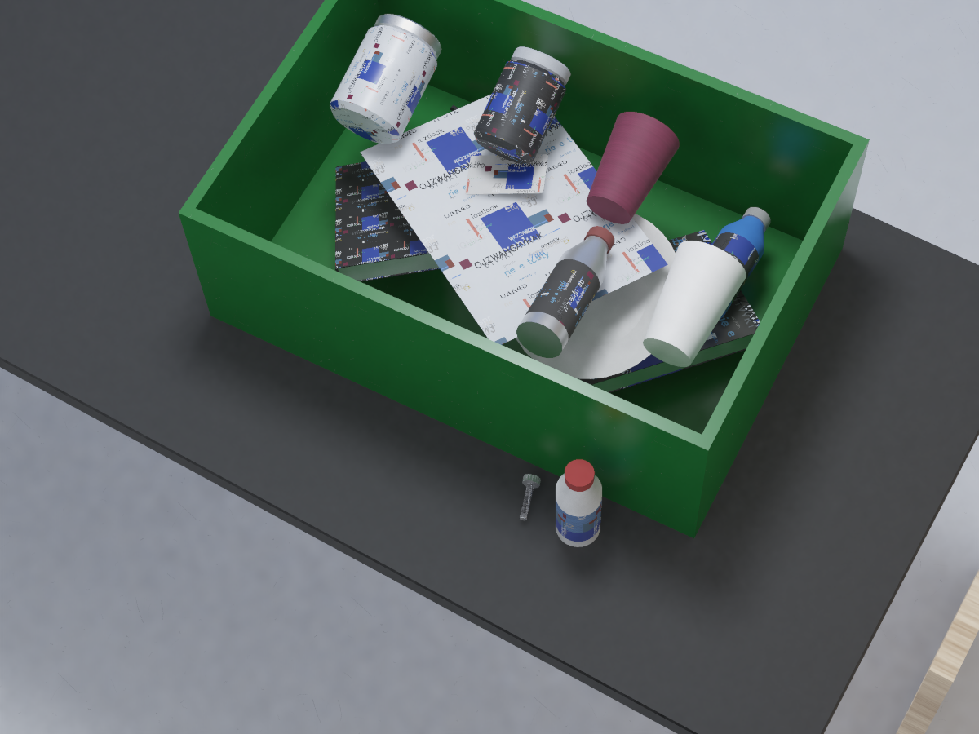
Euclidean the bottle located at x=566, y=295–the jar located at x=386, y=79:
0.3 metres
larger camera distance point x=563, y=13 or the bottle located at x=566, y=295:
point x=563, y=13
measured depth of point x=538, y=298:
2.0 metres
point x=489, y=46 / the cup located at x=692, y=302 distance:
0.4 metres
